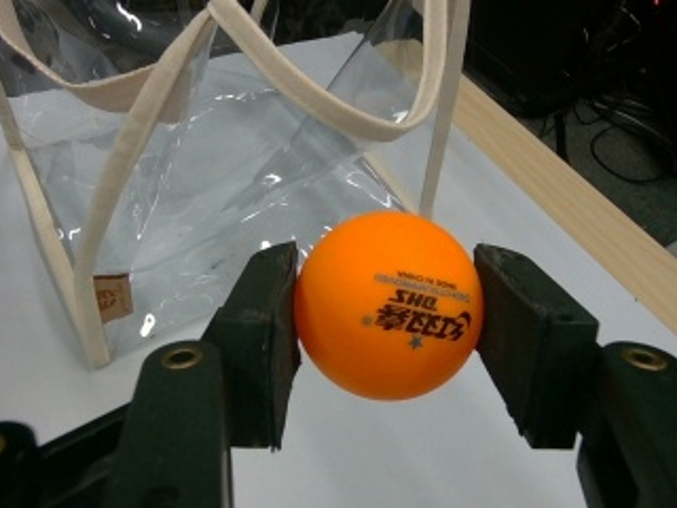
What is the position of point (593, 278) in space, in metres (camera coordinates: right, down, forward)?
(0.197, 0.019, 0.350)

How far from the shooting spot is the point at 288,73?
153 mm

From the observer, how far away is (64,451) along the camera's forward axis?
6.1cm

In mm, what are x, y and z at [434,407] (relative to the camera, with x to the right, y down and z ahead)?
(58, 92, 275)

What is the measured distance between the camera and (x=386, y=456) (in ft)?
0.840

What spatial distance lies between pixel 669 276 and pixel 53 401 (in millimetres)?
465

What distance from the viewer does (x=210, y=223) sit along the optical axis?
33.8 cm

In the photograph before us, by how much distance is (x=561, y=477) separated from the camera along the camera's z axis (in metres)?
0.259

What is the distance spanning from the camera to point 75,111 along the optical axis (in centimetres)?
38.8

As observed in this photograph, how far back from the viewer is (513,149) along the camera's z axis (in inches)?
18.30

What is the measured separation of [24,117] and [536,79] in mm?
1505

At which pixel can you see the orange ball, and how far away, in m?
[388,305], 0.068 m

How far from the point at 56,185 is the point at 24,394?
6.21 inches

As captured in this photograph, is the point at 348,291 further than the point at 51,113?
No

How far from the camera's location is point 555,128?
152.2cm

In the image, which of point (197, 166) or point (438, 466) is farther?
point (197, 166)

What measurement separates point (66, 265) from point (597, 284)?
37.5 cm

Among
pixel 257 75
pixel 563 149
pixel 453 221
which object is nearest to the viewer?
pixel 453 221
